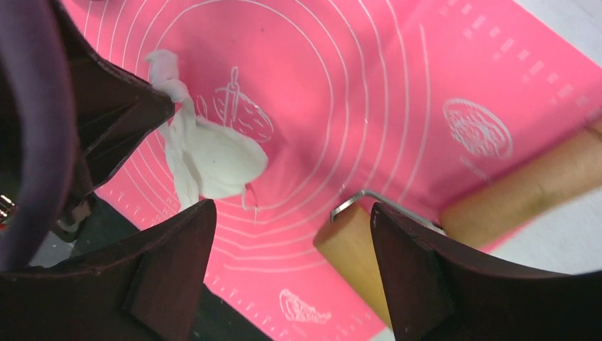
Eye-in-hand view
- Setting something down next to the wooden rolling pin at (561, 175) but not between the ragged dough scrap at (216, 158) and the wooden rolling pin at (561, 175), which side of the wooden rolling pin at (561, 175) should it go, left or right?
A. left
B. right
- B
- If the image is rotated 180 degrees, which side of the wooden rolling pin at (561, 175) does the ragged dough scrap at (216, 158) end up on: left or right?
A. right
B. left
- A
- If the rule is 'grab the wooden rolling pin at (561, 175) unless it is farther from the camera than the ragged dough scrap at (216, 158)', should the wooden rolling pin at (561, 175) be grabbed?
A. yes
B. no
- A
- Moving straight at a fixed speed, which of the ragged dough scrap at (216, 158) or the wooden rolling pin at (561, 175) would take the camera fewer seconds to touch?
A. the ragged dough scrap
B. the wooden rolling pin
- B
